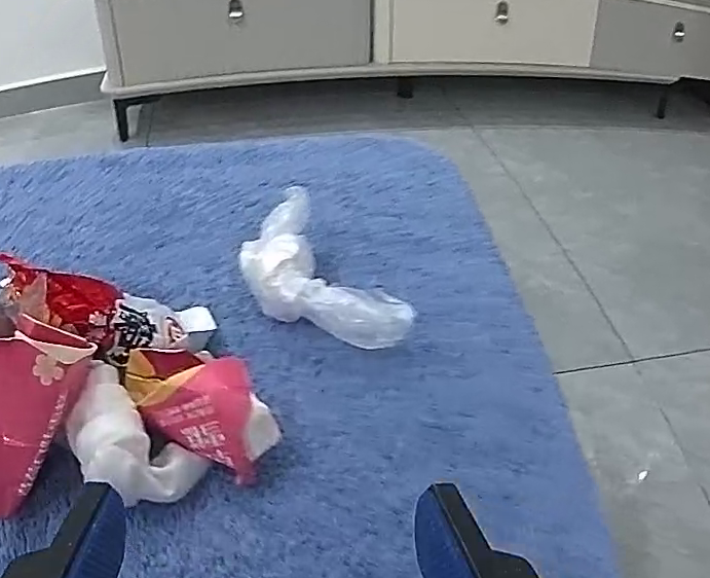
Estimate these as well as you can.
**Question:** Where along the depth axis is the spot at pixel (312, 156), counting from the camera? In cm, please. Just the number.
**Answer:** 40.1

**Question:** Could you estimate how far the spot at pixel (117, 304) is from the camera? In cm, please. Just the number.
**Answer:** 24.7

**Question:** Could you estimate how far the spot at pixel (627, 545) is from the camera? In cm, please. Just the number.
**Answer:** 68.7

